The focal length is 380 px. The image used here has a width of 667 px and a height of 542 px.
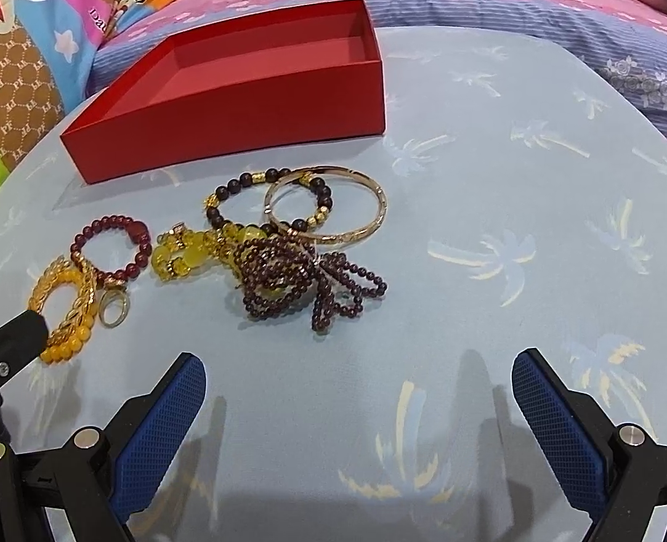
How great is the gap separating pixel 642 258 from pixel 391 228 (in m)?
0.132

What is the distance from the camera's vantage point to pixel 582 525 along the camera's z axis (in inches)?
3.38

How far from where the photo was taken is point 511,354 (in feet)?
0.434

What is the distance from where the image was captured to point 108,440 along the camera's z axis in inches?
2.79

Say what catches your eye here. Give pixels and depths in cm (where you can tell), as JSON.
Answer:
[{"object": "dark red bead bracelet", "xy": [114, 243]}, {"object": "empty red box", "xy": [246, 101], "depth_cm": 21.2}, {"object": "gold bangle", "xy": [327, 209]}, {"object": "gold ring", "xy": [113, 313]}, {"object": "table", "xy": [541, 268], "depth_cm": 15.3}, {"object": "amber bead bracelet", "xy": [64, 308]}]

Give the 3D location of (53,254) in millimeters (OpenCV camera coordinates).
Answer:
(-196, -8, 213)

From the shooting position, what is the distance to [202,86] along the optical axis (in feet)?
1.139

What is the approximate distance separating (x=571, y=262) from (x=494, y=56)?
26.6 cm

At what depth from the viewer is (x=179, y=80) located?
0.373 m

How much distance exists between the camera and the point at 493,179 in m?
0.193

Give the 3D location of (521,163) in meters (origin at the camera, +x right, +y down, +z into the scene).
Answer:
(0.111, -0.063, 0.199)

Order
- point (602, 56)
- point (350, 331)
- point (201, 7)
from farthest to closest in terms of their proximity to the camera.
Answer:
point (201, 7), point (602, 56), point (350, 331)

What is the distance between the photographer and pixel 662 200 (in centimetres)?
16.5

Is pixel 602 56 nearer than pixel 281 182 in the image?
No

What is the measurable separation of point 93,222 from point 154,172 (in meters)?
0.059

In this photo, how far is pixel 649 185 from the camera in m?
0.173

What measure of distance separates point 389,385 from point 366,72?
0.549 feet

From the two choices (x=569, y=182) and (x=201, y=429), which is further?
(x=569, y=182)
